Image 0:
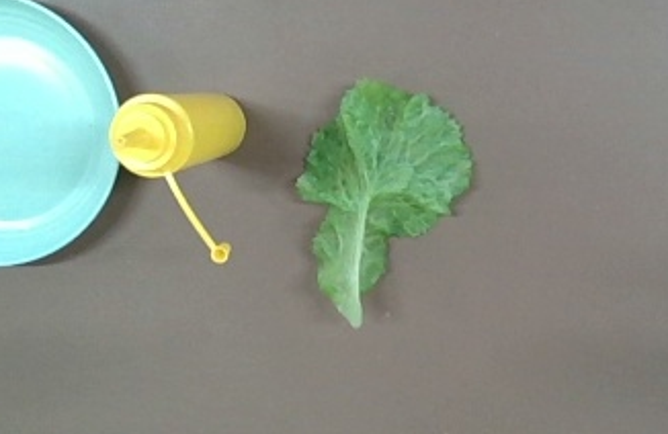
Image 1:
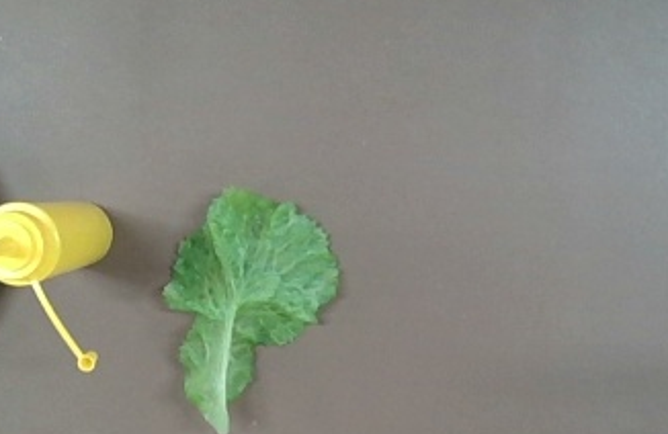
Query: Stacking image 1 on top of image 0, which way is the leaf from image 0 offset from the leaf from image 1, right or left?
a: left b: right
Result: b
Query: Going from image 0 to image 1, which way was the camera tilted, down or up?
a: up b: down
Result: a
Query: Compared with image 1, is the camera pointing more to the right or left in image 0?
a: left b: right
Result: a
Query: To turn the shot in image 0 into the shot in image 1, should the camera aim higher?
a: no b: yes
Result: b
